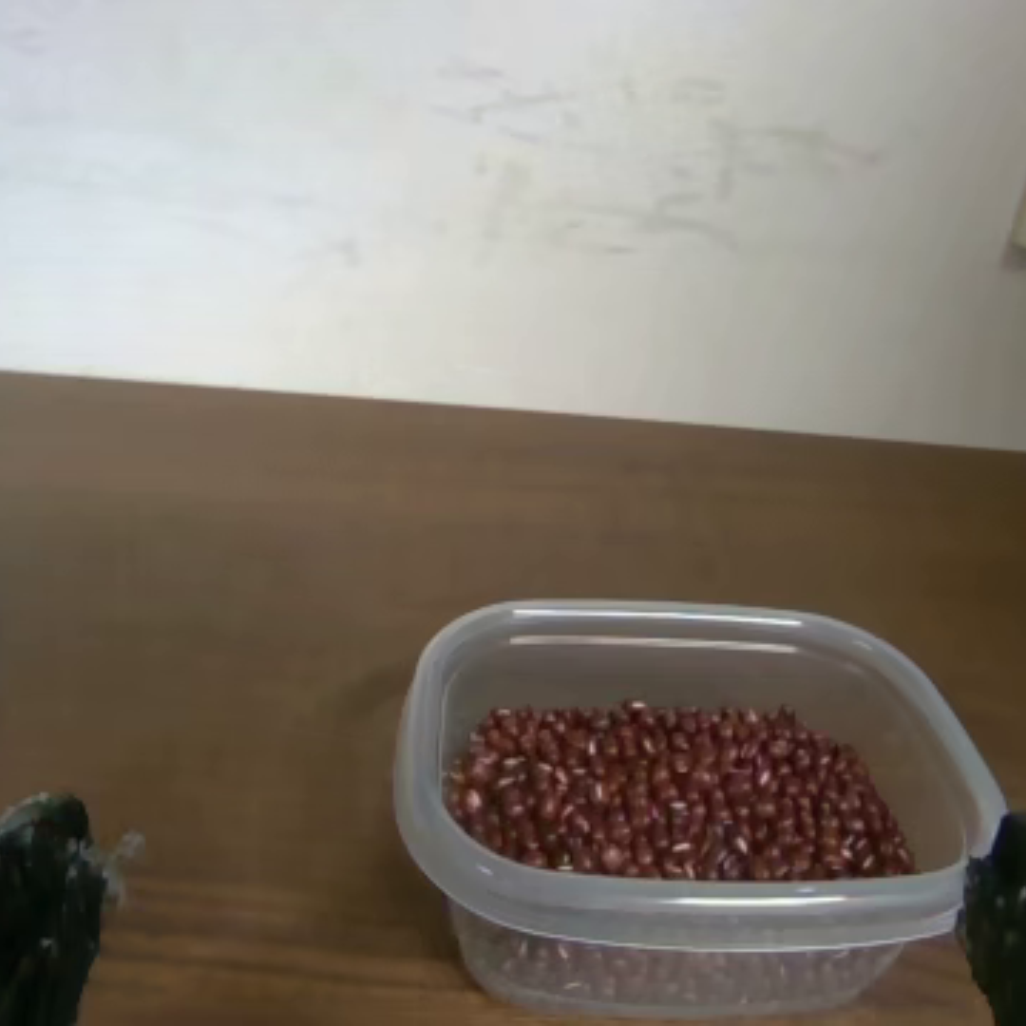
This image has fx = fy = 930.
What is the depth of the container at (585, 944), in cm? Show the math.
Actual size ≈ 15.8 cm
Edge pixels: (397, 809), (1001, 809)
Size in the image = 1001 - 397 = 604 px
Distance from the camera = focal length · actual size / size in the image = 930 · 15.8 / 604 = 24.3 cm
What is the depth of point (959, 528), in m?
0.54
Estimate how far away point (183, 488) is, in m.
0.49
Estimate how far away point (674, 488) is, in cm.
55.3
